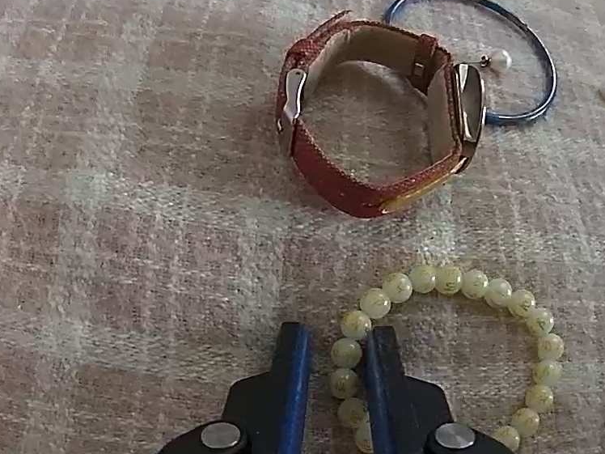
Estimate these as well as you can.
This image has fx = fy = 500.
- For a two-finger grasp, how wide is the brown-strap watch near [454, 88], in m?
= 0.054
- what depth is the brown-strap watch near [454, 88] at
I need it in m.
= 0.135
- Tell me the distance from the camera to the tiny pale bead near [346, 351]. I need it in m.
= 0.116
